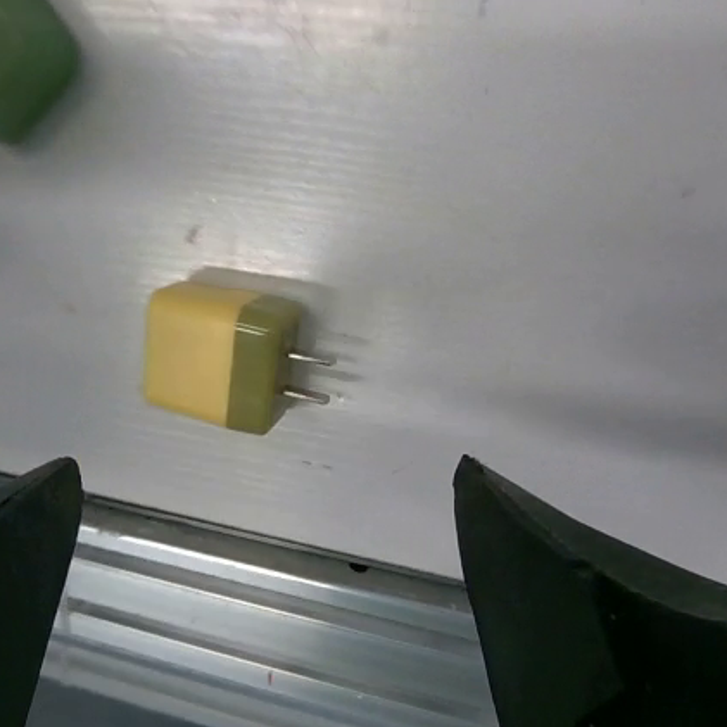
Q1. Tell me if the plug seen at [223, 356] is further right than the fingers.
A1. No.

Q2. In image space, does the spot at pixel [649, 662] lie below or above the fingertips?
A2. Below.

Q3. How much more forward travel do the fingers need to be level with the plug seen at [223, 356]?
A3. About 0.060 m.

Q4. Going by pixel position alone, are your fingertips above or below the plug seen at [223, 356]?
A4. Below.

